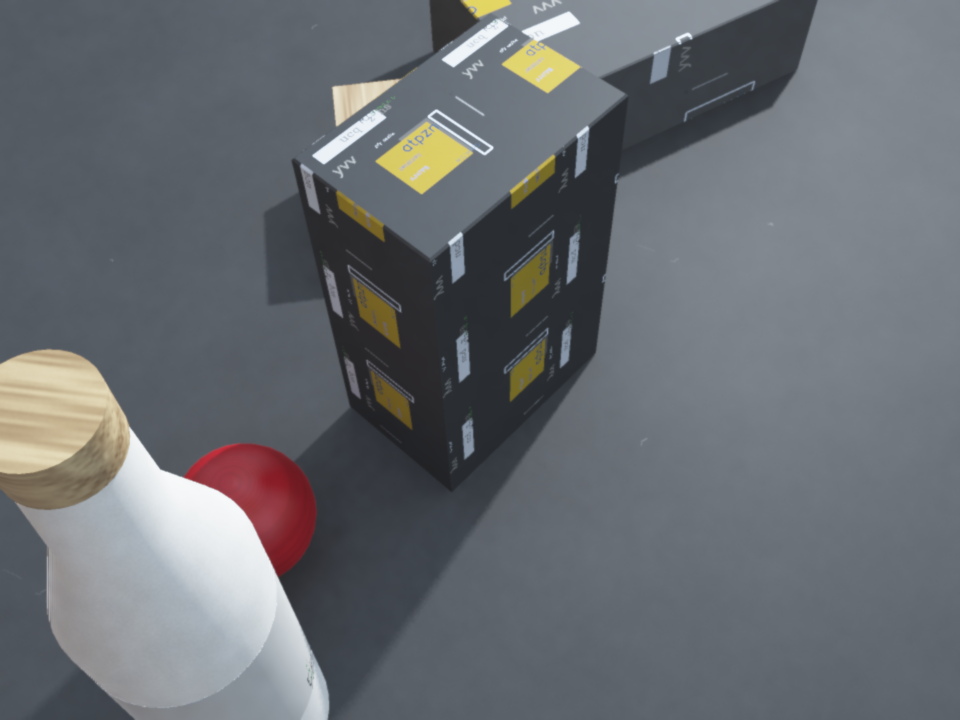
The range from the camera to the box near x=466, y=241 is 34.4 cm.
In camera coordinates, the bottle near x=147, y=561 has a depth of 26.5 cm.
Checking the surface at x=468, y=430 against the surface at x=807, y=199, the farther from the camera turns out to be the surface at x=807, y=199.
